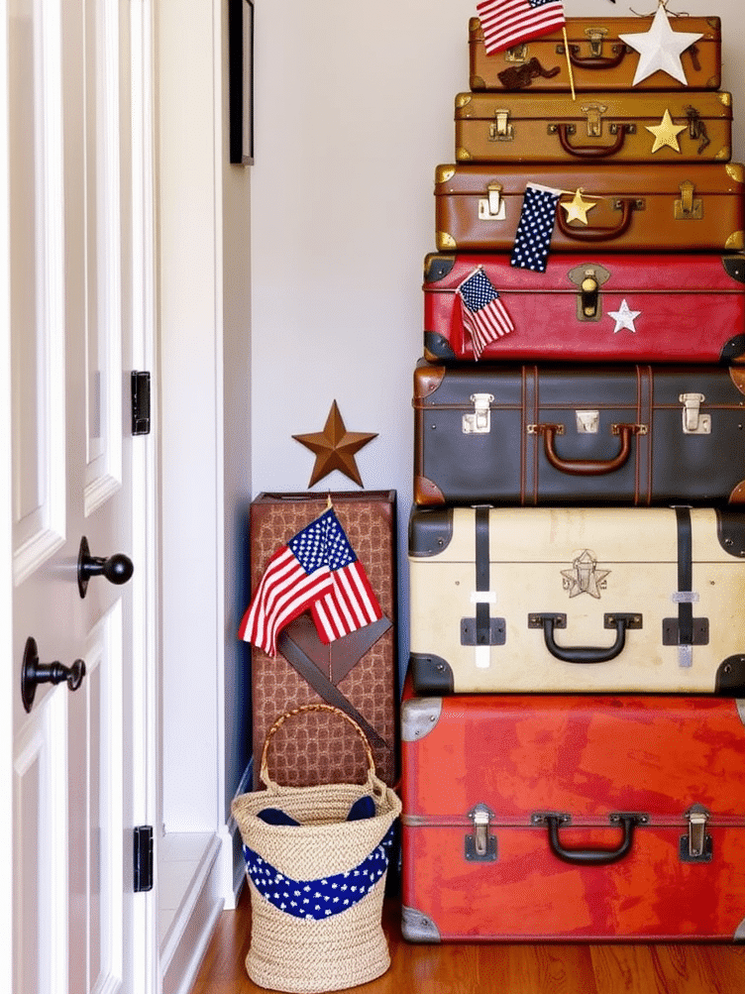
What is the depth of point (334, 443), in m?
3.436
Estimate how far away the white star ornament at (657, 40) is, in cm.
294.3
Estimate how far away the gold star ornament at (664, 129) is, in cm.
294.1
